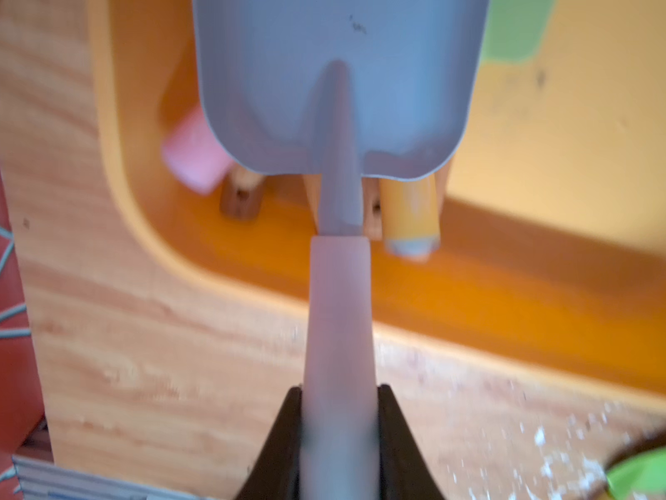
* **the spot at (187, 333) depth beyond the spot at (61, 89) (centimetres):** 7.5
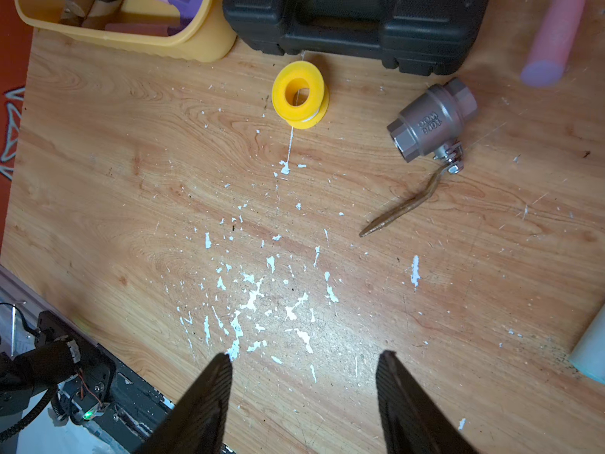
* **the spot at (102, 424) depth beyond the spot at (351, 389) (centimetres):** 14.4
